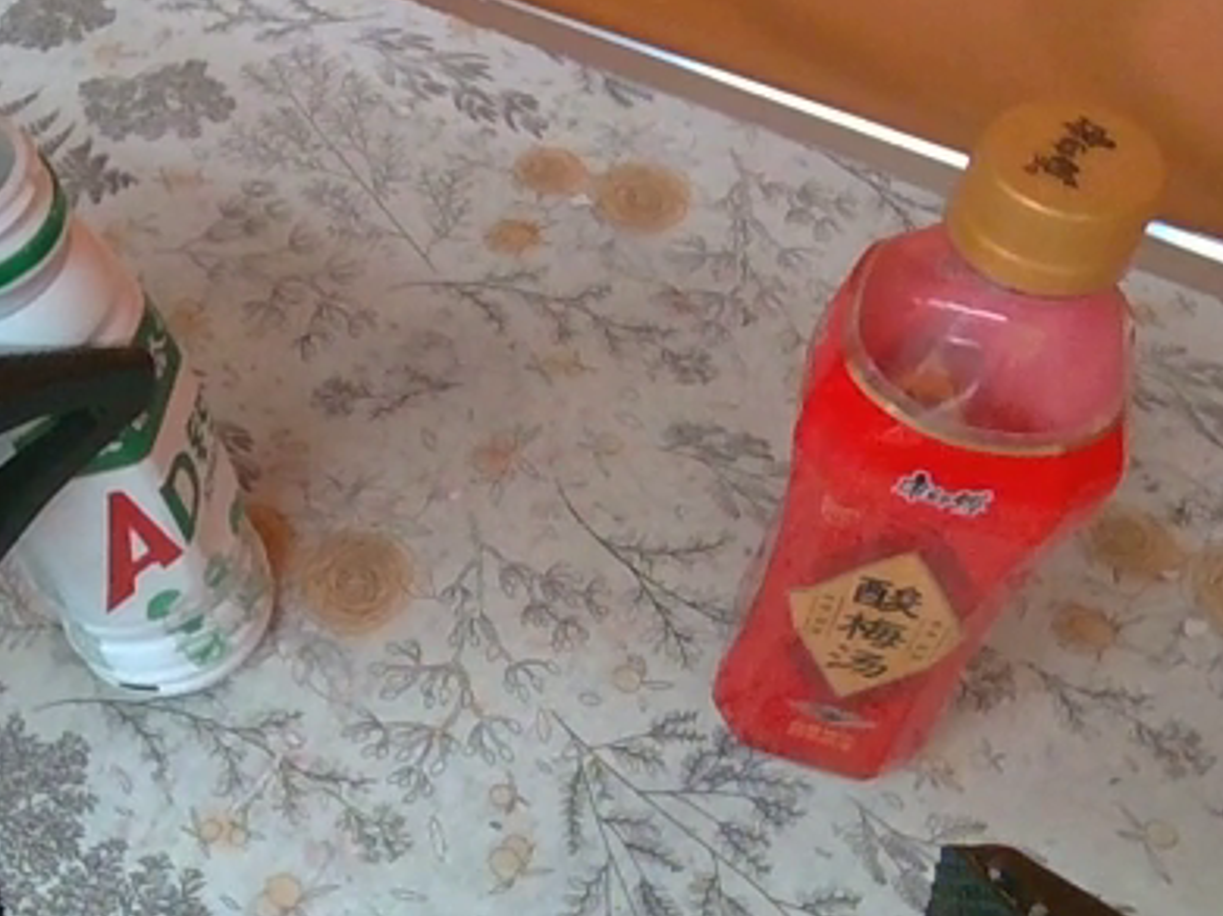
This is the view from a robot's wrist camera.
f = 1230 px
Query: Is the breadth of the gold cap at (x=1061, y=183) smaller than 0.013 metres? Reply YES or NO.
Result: NO
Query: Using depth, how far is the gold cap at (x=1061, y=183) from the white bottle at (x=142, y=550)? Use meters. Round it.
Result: 0.23
